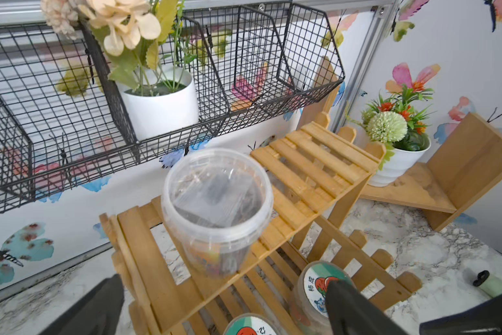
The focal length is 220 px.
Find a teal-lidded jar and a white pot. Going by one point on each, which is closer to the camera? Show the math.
Teal-lidded jar: at (307, 303), depth ≈ 31.1 cm
White pot: at (158, 114), depth ≈ 23.5 cm
Compare the depths: 23.5 < 31.1
Closer to the camera: white pot
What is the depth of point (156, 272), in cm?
16.3
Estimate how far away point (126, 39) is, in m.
0.166
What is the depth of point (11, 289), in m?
0.405
